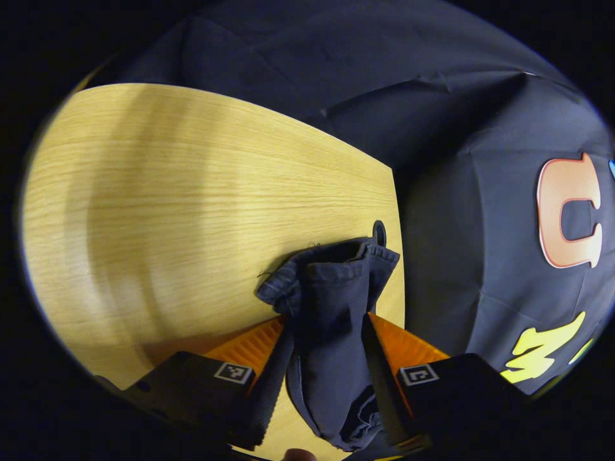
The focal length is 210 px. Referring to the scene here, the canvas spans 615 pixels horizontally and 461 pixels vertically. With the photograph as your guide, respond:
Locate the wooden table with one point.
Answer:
(150, 210)

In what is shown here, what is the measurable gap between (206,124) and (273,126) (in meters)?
0.070

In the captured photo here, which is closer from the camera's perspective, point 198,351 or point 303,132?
point 198,351

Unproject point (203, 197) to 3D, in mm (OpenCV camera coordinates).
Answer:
(-66, -23, 115)

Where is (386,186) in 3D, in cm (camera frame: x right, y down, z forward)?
(16.1, -10.6, 39.0)

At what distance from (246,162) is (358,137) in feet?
1.522

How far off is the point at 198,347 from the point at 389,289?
354 millimetres

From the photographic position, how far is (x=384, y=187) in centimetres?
37.6

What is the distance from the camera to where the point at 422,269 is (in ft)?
1.350

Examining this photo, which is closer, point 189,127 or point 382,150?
point 189,127

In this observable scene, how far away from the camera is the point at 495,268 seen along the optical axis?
28.6 cm

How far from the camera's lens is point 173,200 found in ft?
0.327

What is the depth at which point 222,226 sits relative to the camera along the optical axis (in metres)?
0.125

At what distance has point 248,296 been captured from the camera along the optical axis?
0.131m

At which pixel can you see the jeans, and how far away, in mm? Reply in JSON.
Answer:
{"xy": [327, 300], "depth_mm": 137}

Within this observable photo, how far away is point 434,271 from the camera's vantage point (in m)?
0.390

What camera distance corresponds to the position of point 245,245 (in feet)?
0.449

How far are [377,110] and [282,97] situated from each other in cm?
26.5

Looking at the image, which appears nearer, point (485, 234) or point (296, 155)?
point (296, 155)
